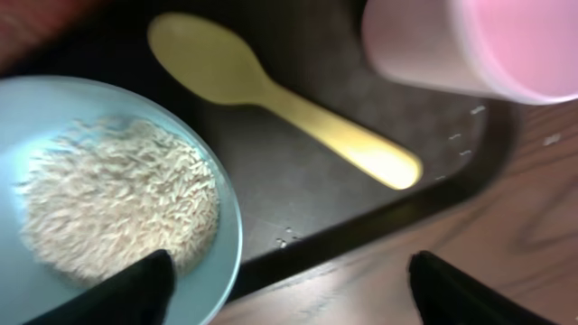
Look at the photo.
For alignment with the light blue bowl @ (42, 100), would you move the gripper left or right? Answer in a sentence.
Relative to the gripper, the light blue bowl is on the left.
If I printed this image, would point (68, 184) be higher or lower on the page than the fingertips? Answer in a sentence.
Point (68, 184) is higher in the image.
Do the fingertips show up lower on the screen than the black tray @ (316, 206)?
Yes.
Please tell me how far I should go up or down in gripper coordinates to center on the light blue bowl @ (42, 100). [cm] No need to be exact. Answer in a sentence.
The TCP, moving up or down in the tool frame to center on the light blue bowl @ (42, 100), needs to go 4 centimetres up.
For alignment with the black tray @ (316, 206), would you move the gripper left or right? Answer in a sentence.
Relative to the gripper, the black tray is on the right.
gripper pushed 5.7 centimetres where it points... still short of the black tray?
Yes.
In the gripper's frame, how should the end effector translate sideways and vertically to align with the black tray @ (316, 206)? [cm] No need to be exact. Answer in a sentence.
In the gripper's frame, pointing the fingers straight at the black tray @ (316, 206) calls for a shift of 2 centimetres right and 3 centimetres down.
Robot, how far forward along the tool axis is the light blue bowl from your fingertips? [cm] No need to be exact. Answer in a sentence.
Projected onto the approach axis, the distance from the fingertips to the light blue bowl comes to 4 centimetres.
